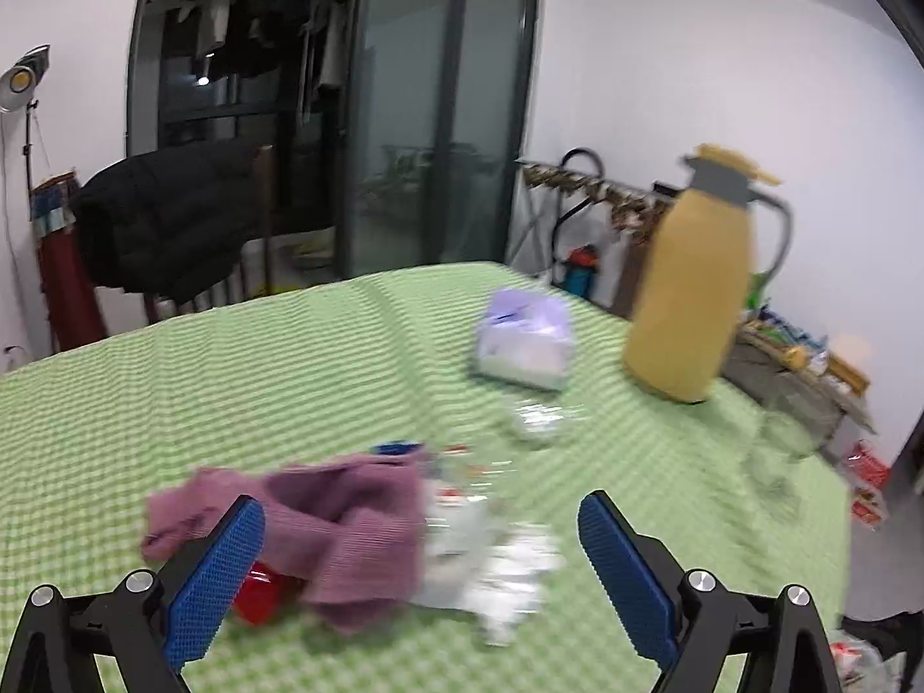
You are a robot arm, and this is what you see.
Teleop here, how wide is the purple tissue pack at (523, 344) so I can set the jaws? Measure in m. 0.101 meters
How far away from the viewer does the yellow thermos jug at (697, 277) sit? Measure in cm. 34.5 centimeters, roughly.
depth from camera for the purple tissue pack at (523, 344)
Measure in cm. Approximately 38.7 centimeters.
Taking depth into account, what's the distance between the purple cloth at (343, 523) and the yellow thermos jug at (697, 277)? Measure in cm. ~41.7 centimeters
